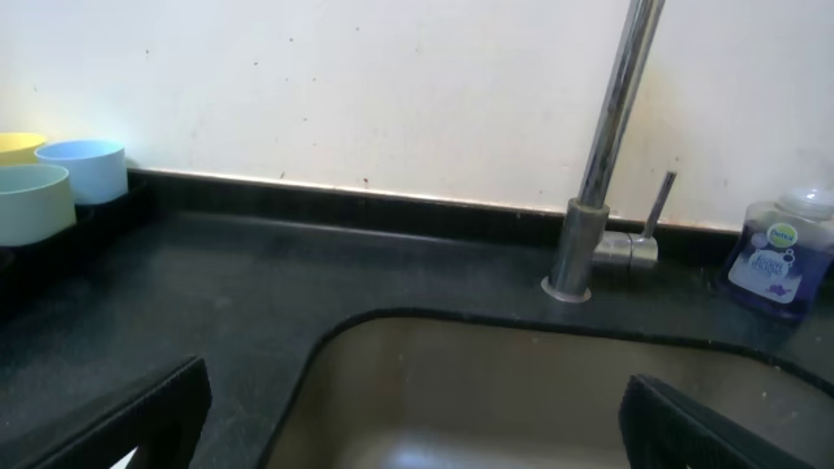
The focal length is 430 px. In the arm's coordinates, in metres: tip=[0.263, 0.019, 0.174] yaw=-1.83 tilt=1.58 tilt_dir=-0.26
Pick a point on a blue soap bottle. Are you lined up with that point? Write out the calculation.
Blue soap bottle: at (779, 254)
Where the gripper would land if lowered vertically: below the image
Error right in the image ≈ 0.326 m
Error up in the image ≈ 0.263 m
Image right, in the arm's axes = (cos(yaw), sin(yaw)) = (cos(-1.83), sin(-1.83)) = (-0.256, -0.967)
Image up, in the arm's axes = (-sin(yaw), cos(yaw)) = (0.967, -0.256)
Move = error right × image right + error up × image up = 0.326 × (-0.256, -0.967) + 0.263 × (0.967, -0.256) = (0.171, -0.383) m
Target = tip + move = (0.263, 0.019) + (0.171, -0.383) = (0.434, -0.364) m
Length of the move = √(0.171² + (-0.383)²) = 0.419 m
Lined up (within 0.02 m)? 0.419 ≥ 0.02, so no
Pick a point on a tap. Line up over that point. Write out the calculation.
Tap: at (602, 155)
Where the gripper would land if lowered vertically: below the image
Error right in the image ≈ 0.149 m
Error up in the image ≈ 0.272 m
Image right, in the arm's axes = (cos(yaw), sin(yaw)) = (cos(-1.83), sin(-1.83)) = (-0.256, -0.967)
Image up, in the arm's axes = (-sin(yaw), cos(yaw)) = (0.967, -0.256)
Move = error right × image right + error up × image up = 0.149 × (-0.256, -0.967) + 0.272 × (0.967, -0.256) = (0.225, -0.214) m
Target = tip + move = (0.263, 0.019) + (0.225, -0.214) = (0.488, -0.195) m
Length of the move = √(0.225² + (-0.214)²) = 0.311 m
Lined up before the move (within 0.02 m)? 0.311 ≥ 0.02, so no
